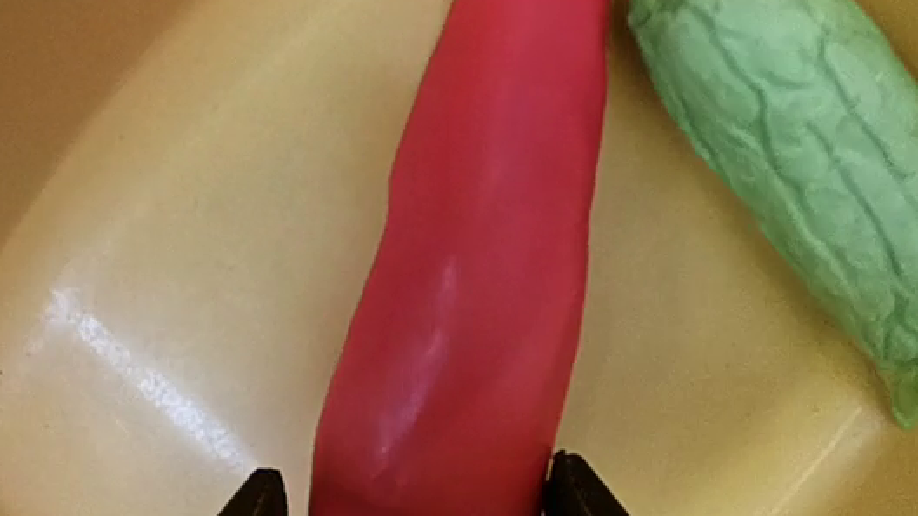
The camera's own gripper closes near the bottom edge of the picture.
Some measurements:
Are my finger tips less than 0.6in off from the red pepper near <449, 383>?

No

